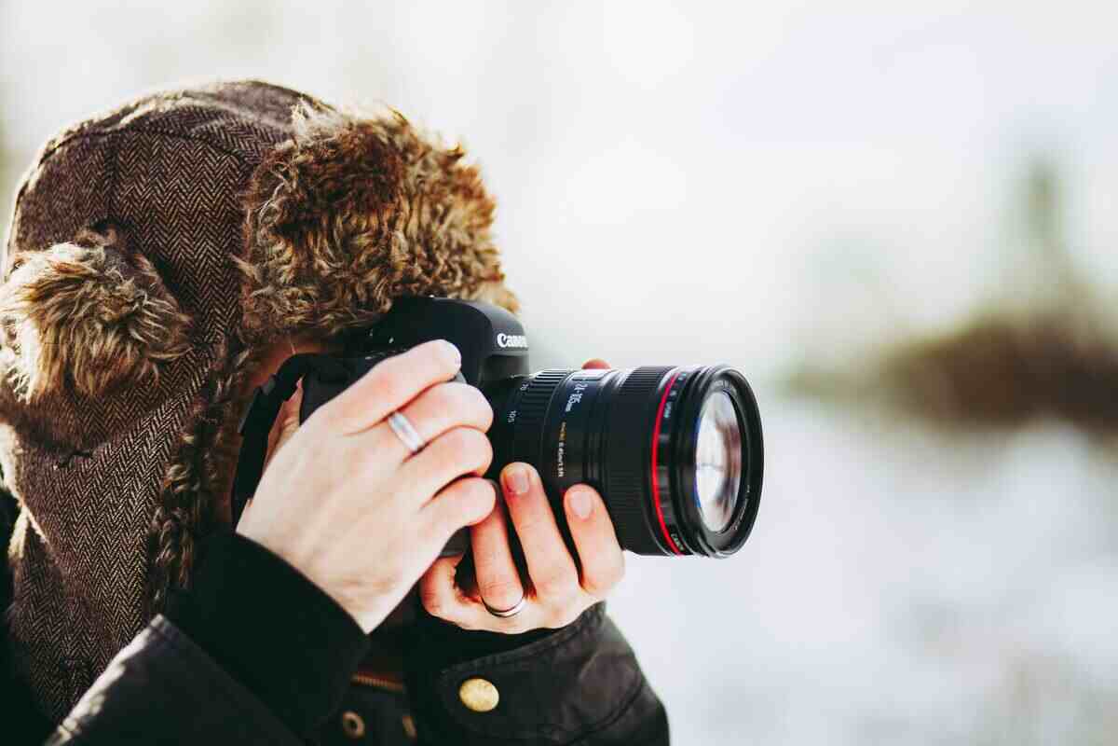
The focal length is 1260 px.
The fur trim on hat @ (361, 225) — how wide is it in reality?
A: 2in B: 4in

B: 4in

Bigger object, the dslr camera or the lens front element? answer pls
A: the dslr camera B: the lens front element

A: the dslr camera

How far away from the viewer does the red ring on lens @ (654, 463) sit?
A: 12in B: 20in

B: 20in

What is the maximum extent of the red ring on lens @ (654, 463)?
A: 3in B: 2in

A: 3in

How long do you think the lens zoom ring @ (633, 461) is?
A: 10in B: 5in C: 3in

C: 3in

